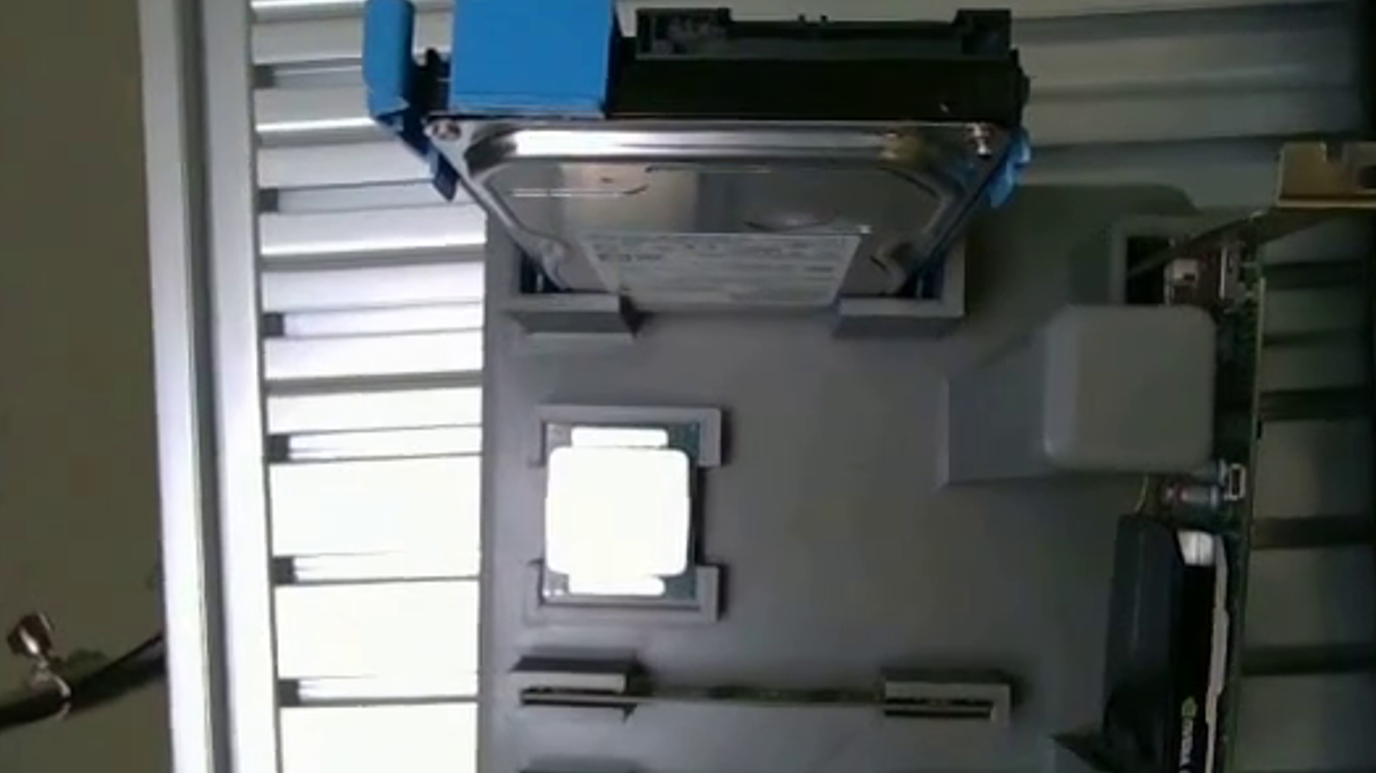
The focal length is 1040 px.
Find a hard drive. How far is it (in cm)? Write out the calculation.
Location: (701, 158)
Edges: (408, 142), (1018, 170)
Span in the image = √((1018 - 408)² + (170 - 142)²) = 611 px
True span ≈ 11.1 cm
Distance = focal length · true span / span in the image = 1040 · 11.1 / 611 = 18.9 cm
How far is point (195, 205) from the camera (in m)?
0.337
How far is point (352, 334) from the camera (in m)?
0.334
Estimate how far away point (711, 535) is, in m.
0.319
